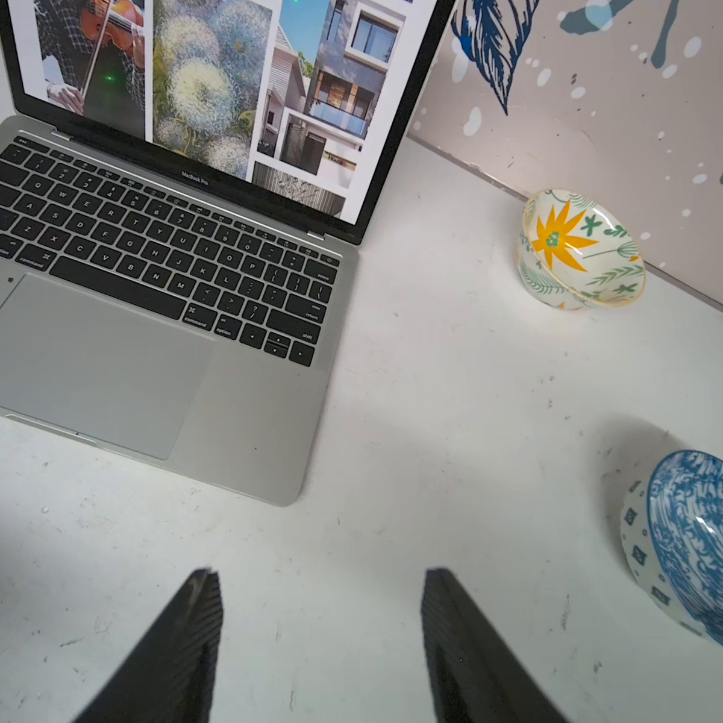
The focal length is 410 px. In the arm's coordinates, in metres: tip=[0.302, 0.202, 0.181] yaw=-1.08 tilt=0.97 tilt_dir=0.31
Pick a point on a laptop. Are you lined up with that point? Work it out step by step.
Laptop: pixel (111, 290)
Going straight down, the gripper lands at: (254, 586)
Offset right in the picture ≈ -0.118 m
Offset up in the picture ≈ 0.176 m
Picture right, in the arm's axes = (cos(yaw), sin(yaw)) = (cos(-1.08), sin(-1.08)) = (0.471, -0.882)
Picture up, in the arm's axes = (-sin(yaw), cos(yaw)) = (0.882, 0.471)
Move = offset right * picture right + offset up * picture up = -0.118 * (0.471, -0.882) + 0.176 * (0.882, 0.471) = (0.100, 0.187) m
Goal = tip + move = (0.302, 0.202) + (0.100, 0.187) = (0.402, 0.389) m
Length of the move = sqrt(0.100^2 + 0.187^2) = 0.212 m
Lined up (within 0.02 m)? 0.212 >= 0.02, so no
